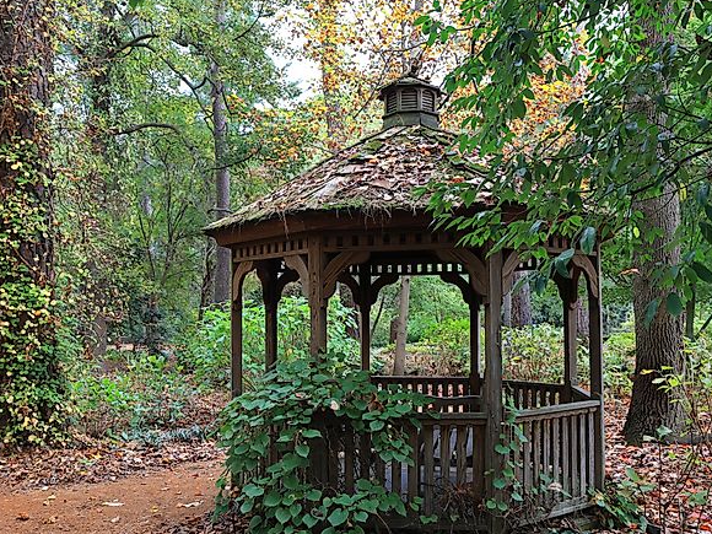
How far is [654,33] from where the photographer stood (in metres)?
6.96

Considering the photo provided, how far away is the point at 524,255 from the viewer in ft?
16.4

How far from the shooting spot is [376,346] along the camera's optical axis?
18.4 m

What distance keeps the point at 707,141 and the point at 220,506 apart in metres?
4.16

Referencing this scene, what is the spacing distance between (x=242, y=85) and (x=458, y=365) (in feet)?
23.1

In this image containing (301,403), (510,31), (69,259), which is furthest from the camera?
(69,259)

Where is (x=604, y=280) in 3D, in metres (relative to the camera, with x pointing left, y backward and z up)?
(-4.87, -13.14, -0.27)

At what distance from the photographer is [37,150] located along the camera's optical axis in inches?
303

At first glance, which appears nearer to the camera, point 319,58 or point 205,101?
point 319,58

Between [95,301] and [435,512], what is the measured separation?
6.08 metres

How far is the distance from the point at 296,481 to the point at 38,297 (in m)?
4.59

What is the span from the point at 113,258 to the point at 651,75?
8.38 metres

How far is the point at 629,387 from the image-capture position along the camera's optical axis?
1131 centimetres

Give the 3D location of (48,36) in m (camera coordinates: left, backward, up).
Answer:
(3.90, -8.01, 2.93)

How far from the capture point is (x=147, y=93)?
1530cm

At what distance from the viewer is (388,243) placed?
4.93 metres

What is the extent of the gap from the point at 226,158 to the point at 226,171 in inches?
49.1

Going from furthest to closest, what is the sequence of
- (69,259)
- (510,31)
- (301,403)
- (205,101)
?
(205,101) > (69,259) > (301,403) > (510,31)

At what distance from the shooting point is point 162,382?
421 inches

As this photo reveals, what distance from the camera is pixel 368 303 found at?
7.38m

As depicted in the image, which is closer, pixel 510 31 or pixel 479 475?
pixel 510 31

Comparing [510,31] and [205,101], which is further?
[205,101]

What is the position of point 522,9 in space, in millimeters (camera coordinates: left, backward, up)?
(-742, -2982, 1157)
